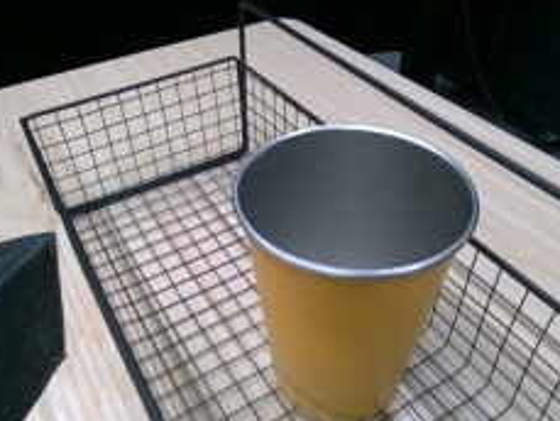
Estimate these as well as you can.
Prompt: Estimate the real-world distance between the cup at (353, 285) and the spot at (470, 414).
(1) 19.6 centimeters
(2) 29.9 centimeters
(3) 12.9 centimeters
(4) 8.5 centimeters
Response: 3

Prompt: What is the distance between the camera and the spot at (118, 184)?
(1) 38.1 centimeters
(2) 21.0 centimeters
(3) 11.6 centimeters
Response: 1

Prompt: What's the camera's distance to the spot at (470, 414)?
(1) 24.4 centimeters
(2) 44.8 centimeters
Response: 1

